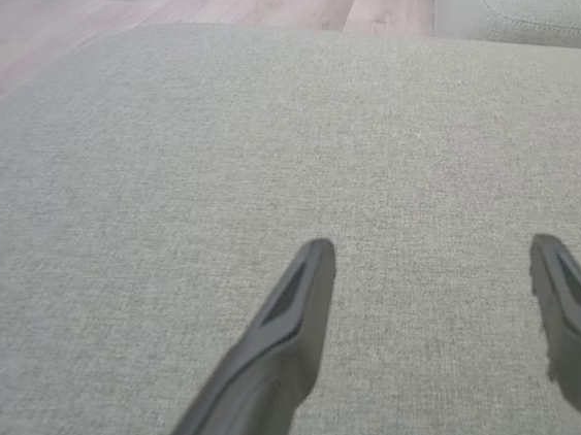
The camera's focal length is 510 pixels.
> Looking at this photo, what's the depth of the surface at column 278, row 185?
28 centimetres.
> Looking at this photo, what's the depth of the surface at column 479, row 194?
25 centimetres.
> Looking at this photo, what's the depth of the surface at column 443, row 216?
24 centimetres.
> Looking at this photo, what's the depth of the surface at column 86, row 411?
20 centimetres.
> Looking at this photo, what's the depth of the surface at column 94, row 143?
33 centimetres.
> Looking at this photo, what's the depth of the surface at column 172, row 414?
19 centimetres.
